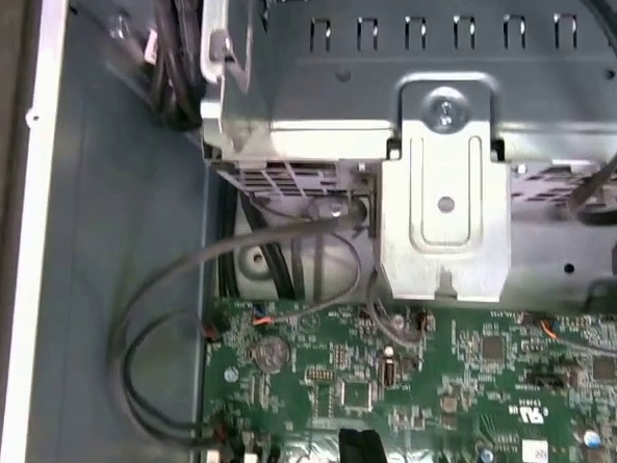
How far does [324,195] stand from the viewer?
0.772 ft

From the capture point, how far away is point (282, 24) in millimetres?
167

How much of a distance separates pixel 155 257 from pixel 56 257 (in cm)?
6.1

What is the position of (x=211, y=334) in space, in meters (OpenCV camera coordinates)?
(-0.051, 0.054, 0.215)

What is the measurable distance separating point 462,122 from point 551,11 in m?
0.05

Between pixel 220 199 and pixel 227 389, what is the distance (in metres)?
0.11

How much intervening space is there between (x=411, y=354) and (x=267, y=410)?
0.09 metres

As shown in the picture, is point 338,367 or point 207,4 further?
point 338,367

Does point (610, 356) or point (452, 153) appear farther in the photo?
point (610, 356)

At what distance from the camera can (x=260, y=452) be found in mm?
225

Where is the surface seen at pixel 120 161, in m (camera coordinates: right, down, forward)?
(-0.070, -0.026, 0.151)

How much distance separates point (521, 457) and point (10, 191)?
262 millimetres

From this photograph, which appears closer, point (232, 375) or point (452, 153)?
point (452, 153)

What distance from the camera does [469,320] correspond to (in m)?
0.23

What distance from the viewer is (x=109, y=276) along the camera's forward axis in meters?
0.14

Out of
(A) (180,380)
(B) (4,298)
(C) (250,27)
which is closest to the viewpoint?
(B) (4,298)

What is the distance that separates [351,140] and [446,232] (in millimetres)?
51

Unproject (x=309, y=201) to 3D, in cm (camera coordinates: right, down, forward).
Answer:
(0.1, -1.8, 24.6)

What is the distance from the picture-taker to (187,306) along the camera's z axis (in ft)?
0.70

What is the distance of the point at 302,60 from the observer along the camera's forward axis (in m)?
0.17

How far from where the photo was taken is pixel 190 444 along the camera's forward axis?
168 mm

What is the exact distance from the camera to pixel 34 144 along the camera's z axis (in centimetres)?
10.1

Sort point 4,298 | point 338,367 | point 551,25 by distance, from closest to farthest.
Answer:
point 4,298
point 551,25
point 338,367
